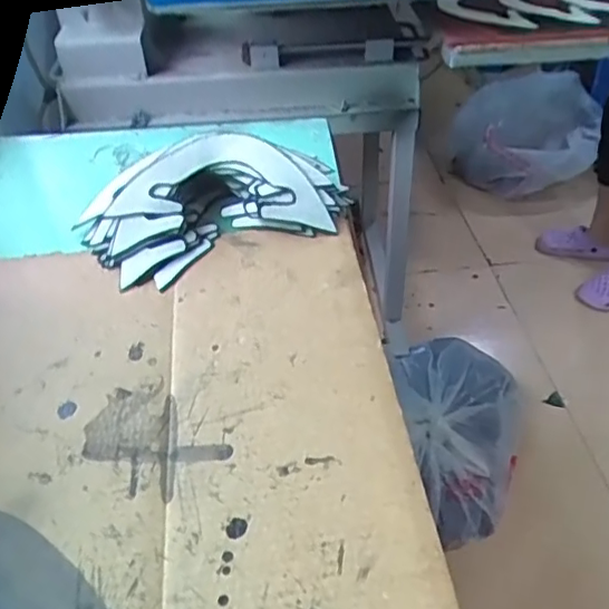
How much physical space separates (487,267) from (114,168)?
4.143 feet

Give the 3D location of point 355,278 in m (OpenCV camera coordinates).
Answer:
(0.053, -0.027, 0.657)

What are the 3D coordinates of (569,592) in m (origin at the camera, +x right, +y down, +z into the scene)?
(0.477, 0.519, 1.136)

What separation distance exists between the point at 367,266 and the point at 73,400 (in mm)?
1397

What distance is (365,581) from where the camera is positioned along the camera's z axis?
43.1cm

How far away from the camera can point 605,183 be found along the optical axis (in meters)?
1.739

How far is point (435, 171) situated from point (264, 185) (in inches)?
67.95

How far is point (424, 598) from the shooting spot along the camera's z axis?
42.1cm

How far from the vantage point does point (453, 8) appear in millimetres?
1275

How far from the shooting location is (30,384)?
58.3cm

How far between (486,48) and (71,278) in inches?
32.97

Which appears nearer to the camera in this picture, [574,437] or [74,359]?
[74,359]

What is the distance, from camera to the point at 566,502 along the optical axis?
4.084 ft

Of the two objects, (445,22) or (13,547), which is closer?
(13,547)

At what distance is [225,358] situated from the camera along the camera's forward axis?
0.594m

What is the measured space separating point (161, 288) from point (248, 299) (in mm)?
100

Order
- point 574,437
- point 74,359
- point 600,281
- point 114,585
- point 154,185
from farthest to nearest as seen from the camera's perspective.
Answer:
point 600,281, point 574,437, point 154,185, point 74,359, point 114,585

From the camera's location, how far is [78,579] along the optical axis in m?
0.446

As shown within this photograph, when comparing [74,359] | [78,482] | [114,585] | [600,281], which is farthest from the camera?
[600,281]

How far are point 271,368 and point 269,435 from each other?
0.237 feet

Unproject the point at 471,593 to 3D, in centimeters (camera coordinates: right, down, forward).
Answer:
(30.2, 52.4, 114.2)

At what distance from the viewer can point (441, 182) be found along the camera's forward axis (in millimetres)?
2283

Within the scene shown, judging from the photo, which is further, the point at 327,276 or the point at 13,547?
the point at 327,276
